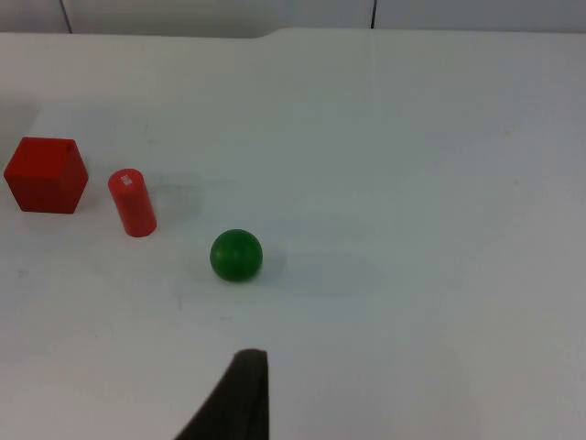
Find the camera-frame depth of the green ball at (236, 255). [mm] Approximately 450 millimetres.
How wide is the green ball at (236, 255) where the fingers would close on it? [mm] Approximately 43 millimetres.
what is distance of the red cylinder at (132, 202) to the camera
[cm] Approximately 46.9 centimetres.
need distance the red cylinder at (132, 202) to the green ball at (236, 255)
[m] Approximately 0.101 metres.
